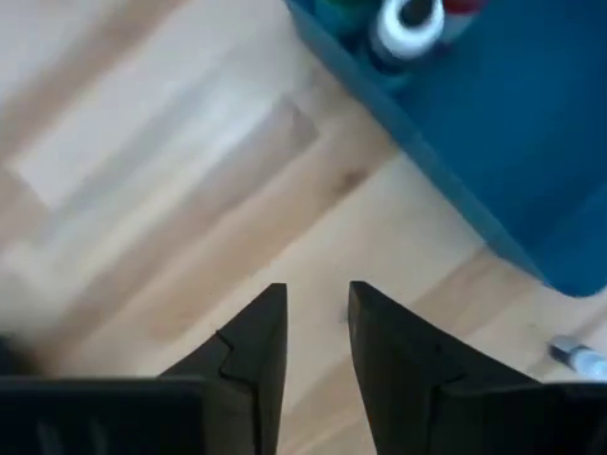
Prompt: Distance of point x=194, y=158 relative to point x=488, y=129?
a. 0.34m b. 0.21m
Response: b.

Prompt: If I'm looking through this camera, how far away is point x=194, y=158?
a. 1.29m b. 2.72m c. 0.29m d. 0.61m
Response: c.

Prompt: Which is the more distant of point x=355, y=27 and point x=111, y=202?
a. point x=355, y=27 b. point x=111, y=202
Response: b.

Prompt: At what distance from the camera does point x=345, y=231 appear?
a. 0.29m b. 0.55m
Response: a.

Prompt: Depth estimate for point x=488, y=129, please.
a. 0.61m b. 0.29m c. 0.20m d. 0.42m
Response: b.

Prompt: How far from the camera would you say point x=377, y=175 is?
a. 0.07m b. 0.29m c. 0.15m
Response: b.

